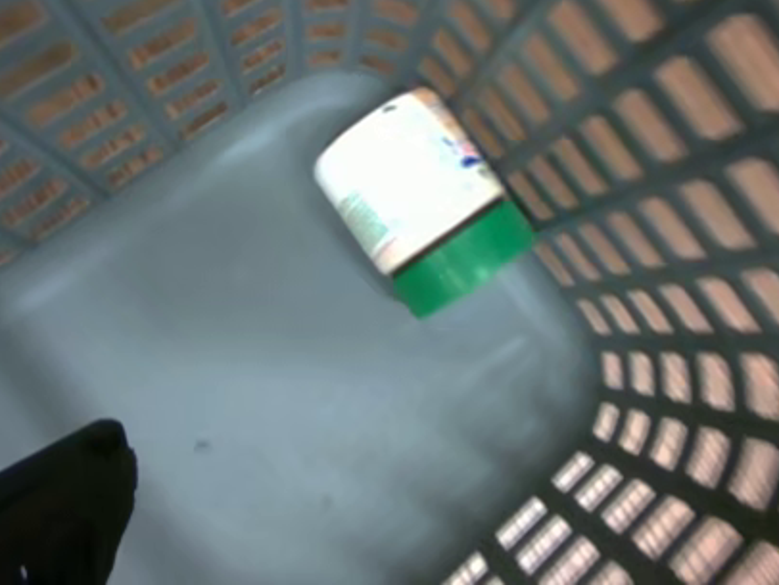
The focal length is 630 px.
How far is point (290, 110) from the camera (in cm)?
30.4
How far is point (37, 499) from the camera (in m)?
0.075
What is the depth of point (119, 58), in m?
0.203
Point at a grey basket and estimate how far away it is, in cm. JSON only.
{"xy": [739, 70], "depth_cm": 15.7}
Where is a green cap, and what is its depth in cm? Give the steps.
Position in the image: (459, 265)
Edge pixels: (404, 302), (526, 219)
Apparent size = sqrt((526 - 404)**2 + (302 - 219)**2) = 148 px
Real size ~ 6.5 cm
Depth = focal length * real size / apparent size = 630 * 6.5 / 148 = 27.7 cm
